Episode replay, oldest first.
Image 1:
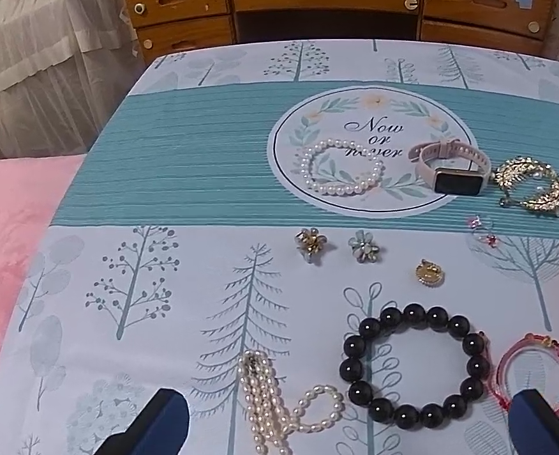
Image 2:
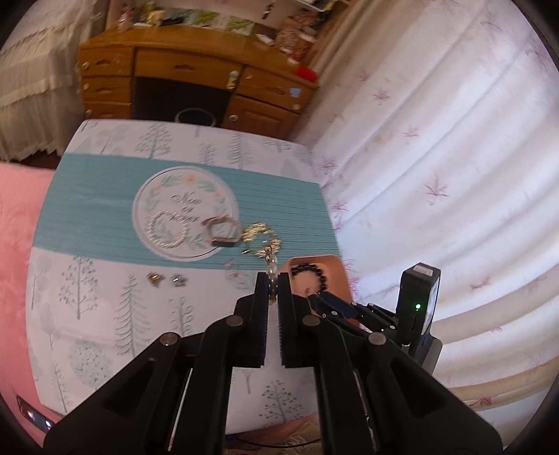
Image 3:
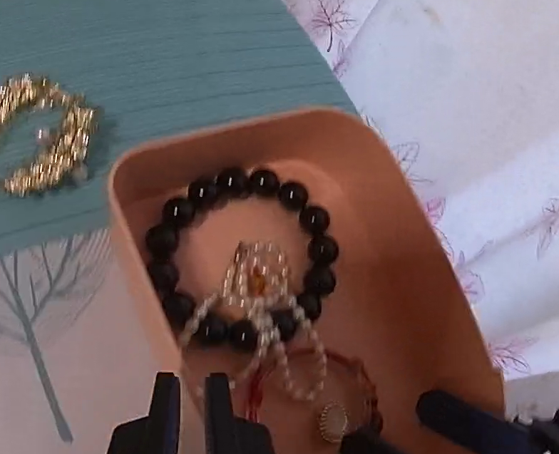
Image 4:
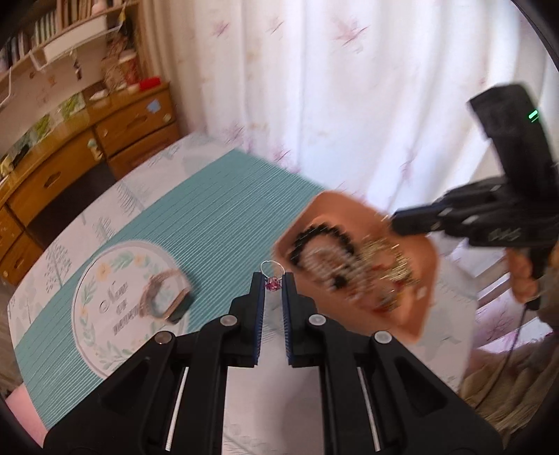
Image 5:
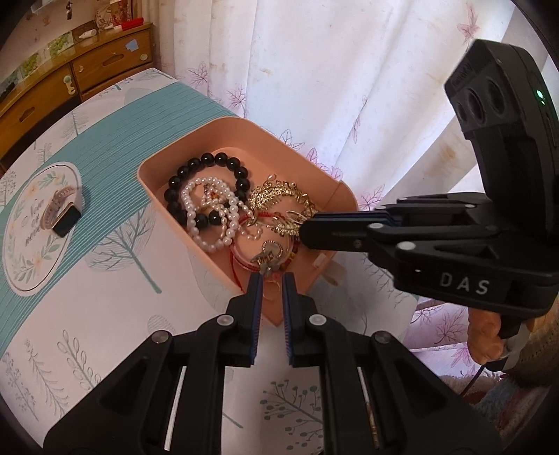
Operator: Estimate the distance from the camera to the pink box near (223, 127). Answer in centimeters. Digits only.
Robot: 21.9
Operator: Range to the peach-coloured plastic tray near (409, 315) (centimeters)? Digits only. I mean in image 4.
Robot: 19.6
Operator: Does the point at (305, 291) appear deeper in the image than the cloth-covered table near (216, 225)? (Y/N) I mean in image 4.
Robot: N.
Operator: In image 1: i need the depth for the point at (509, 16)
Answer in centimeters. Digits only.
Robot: 77.5
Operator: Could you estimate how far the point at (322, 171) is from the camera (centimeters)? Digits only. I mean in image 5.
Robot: 19.5
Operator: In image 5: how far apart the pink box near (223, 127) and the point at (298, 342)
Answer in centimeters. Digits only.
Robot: 22.0
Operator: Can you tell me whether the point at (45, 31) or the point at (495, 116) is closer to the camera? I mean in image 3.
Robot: point at (45, 31)
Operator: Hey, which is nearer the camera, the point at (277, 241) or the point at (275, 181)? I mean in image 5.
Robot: point at (277, 241)
